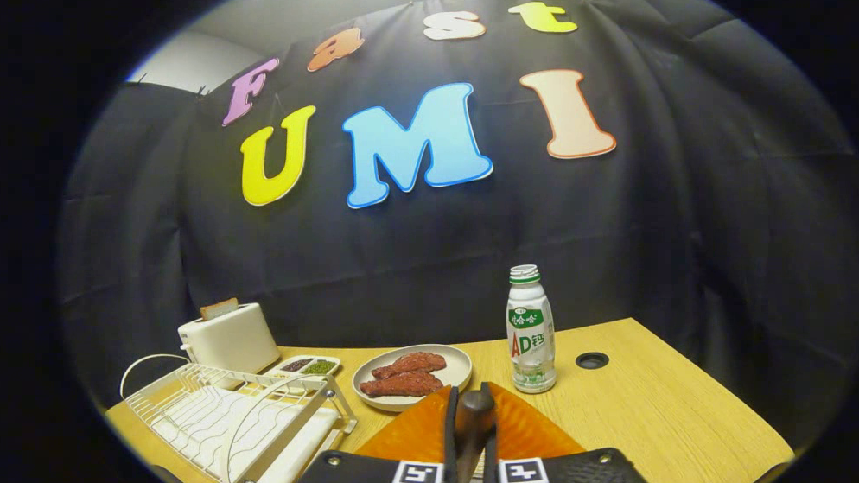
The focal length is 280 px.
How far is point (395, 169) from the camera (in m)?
0.577
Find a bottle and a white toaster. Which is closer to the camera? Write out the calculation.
Bottle: at (531, 333), depth ≈ 33.2 cm
White toaster: at (239, 346), depth ≈ 42.3 cm
Comparison: 33.2 < 42.3
Answer: bottle
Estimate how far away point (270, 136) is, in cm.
59.1
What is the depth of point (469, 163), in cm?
55.7
